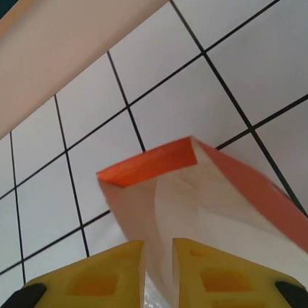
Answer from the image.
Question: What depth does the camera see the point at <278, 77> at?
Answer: 24.1 cm.

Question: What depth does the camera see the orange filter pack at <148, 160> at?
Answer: 12.2 cm.

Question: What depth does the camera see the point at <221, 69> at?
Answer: 27.1 cm.

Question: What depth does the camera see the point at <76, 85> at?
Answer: 37.9 cm.

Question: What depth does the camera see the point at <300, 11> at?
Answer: 24.6 cm.

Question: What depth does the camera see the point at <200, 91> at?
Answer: 27.7 cm.

